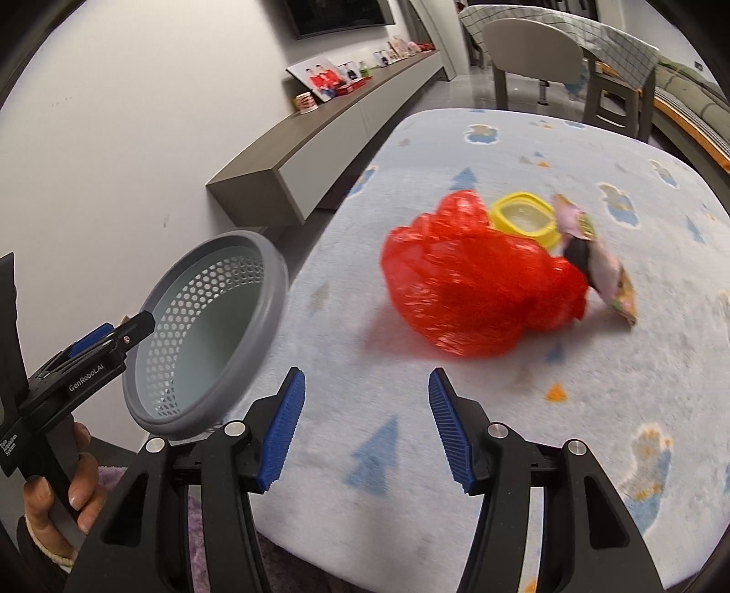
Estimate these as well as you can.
- Work out how much farther point (x=347, y=423) lies from the camera than point (x=448, y=491) does. (Unit: cm) Use a full sentence.
- The difference in camera distance, point (x=347, y=423) minus point (x=448, y=491), is 4.1 cm.
- Point (x=289, y=325) vs point (x=315, y=405), which is nearer the lens? Use a full sentence.
- Between point (x=289, y=325) and point (x=315, y=405), the one more in the foreground is point (x=315, y=405).
- Point (x=485, y=312) is how far from the camera? (Unit: cm) Use a full sentence.
- Measured from the camera, point (x=485, y=312) is 17.6 cm away.
- How far away does point (x=203, y=312) sit from the point where this was shot? (Unit: cm) Use a full sentence.
- Looking through the camera, point (x=203, y=312) is about 39.7 cm away.
- Is point (x=538, y=140) nearer than 78 cm to the camera or not?
- yes
